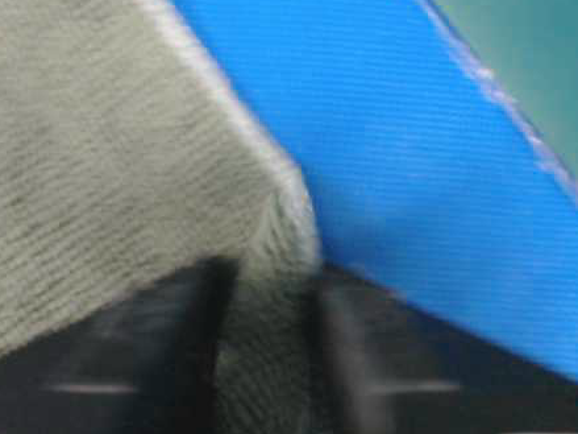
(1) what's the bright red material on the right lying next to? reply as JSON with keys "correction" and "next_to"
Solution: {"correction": "the bright material on the right is blue, not red", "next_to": "a greyish-beige cloth and a green area"}
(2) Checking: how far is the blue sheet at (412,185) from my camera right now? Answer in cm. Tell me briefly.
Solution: About 15.5 cm.
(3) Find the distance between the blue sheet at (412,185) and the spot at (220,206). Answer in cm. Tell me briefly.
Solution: Around 3.7 cm, point to point.
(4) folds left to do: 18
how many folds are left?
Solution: 18 folds
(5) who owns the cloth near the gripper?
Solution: can't tell from the photo
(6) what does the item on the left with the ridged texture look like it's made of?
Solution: woven or knit fabric
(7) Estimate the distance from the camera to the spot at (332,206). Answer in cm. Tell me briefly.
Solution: About 15.8 cm from the camera.
